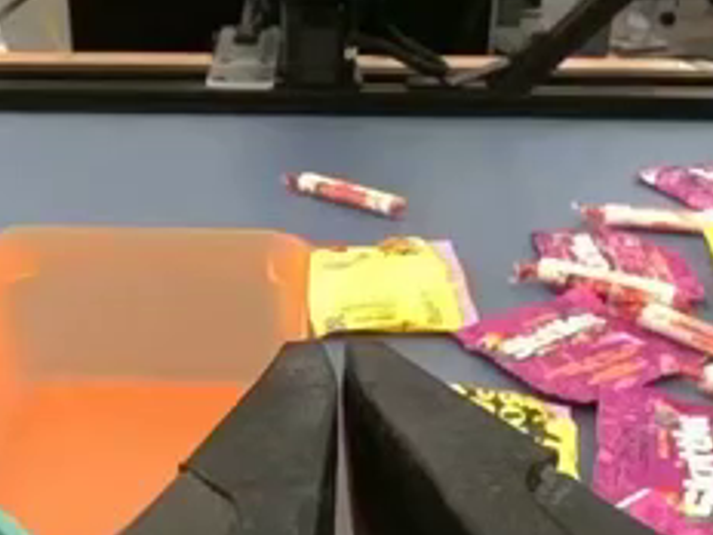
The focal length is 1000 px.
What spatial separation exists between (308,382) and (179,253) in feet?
0.991

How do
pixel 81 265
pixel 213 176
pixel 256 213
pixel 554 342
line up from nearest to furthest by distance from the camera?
pixel 81 265 < pixel 554 342 < pixel 256 213 < pixel 213 176

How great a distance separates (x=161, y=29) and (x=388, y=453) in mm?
1554

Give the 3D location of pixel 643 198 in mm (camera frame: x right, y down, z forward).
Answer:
(169, -42, 615)

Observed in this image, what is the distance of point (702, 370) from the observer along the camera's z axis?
43.0 centimetres

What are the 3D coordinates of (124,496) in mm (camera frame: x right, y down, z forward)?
(-82, 80, 344)

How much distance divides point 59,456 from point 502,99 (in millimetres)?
483

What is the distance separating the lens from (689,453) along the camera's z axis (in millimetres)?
380

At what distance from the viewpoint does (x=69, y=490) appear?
345 millimetres

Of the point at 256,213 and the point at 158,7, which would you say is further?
the point at 158,7

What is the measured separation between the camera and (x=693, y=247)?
549mm

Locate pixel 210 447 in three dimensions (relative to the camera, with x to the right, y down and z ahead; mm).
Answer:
(-12, 14, 79)

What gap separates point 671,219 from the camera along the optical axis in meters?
0.569

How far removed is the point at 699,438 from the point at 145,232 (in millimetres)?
222

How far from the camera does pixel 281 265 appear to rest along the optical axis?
1.267 feet

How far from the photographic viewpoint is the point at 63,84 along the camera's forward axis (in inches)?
29.72

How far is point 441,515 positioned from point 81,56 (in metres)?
0.825

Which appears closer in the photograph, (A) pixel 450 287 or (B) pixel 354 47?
(A) pixel 450 287

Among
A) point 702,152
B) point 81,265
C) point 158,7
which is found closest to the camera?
point 81,265

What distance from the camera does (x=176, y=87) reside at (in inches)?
29.32

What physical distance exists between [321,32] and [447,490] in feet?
2.226

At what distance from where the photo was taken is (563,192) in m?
0.614
